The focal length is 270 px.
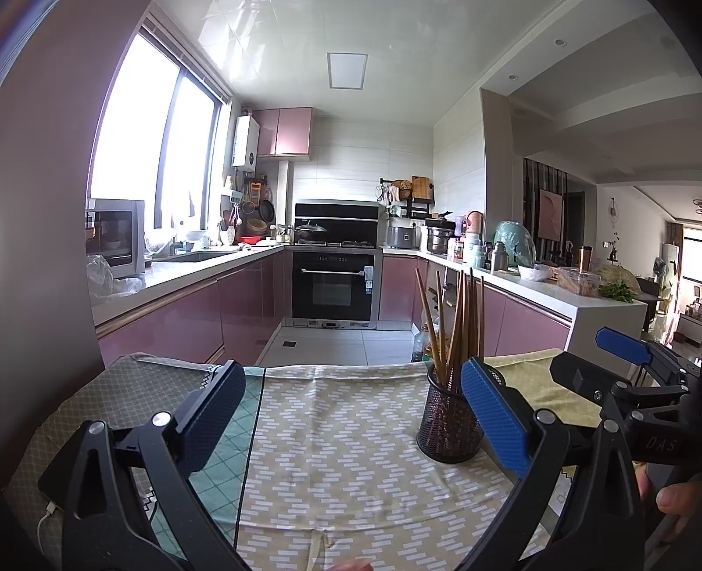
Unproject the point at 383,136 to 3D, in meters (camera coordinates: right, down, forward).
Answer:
(0.354, -1.710, 2.790)

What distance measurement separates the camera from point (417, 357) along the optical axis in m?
1.870

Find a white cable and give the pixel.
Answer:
(50, 506)

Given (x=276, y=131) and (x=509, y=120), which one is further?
(x=276, y=131)

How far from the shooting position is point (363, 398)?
377 mm

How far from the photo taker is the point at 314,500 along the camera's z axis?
19.6cm

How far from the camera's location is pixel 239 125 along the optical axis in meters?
2.125

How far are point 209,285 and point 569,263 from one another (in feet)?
10.334

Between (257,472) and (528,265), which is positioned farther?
(528,265)

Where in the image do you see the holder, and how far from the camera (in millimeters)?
(450, 422), 242 millimeters

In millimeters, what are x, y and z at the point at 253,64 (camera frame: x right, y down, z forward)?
(-791, -1749, 1509)

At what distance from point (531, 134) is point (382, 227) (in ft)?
7.303

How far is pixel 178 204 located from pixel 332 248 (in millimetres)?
1446

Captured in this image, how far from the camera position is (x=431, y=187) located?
2.903 m

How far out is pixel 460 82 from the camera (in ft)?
5.434

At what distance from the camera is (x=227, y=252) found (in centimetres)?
172.8

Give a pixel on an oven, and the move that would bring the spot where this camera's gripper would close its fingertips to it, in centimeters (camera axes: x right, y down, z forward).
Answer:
[334,286], offset (-17.4, -2.0, 241.1)

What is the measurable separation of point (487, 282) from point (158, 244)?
5.746ft

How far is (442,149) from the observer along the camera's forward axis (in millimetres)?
2568

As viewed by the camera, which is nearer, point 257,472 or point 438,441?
point 257,472
